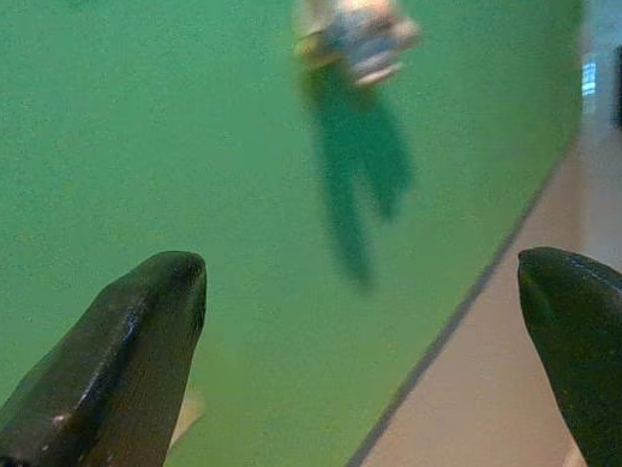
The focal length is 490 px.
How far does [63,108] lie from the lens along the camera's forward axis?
121 mm

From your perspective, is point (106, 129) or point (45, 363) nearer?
point (45, 363)

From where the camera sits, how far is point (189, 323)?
93 mm

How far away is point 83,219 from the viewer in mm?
128

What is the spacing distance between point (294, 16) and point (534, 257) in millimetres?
123

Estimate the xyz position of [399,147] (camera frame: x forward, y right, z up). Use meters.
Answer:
(0.236, 0.043, 0.042)

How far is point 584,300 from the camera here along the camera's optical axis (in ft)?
0.254

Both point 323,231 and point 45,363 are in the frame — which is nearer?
point 45,363

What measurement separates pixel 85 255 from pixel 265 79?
0.082m

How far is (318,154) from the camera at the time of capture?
19.4 cm

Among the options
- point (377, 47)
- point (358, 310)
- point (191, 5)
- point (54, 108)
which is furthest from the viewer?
point (358, 310)

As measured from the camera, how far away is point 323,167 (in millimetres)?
198

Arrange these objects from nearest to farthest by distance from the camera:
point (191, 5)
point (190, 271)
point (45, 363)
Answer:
point (45, 363) < point (190, 271) < point (191, 5)

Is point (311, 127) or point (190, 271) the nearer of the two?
point (190, 271)

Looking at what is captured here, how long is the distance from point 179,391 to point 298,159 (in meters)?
0.114

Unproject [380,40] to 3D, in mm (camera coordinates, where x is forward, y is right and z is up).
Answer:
(175, 25, 70)

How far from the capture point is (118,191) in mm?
134

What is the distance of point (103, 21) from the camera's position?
125mm

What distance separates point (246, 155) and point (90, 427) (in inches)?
4.65

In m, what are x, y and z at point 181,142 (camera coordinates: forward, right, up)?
(0.146, -0.038, 0.027)

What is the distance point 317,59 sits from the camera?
0.579 feet

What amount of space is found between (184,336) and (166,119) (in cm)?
7.5

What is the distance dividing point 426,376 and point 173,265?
0.264m
